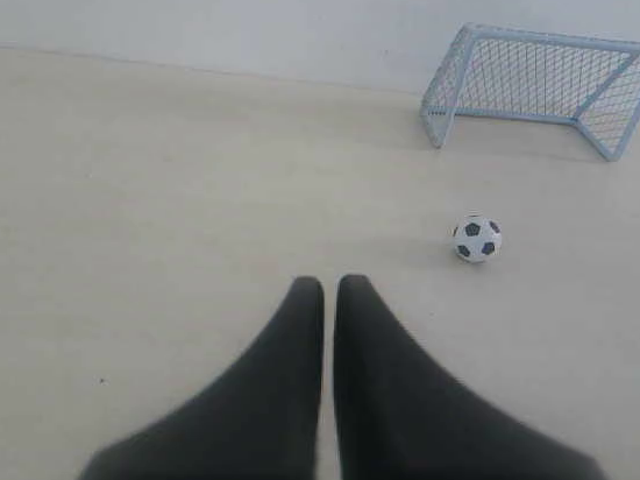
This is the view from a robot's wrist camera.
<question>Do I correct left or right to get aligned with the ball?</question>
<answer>right</answer>
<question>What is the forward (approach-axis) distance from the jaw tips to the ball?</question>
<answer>27.8 centimetres</answer>
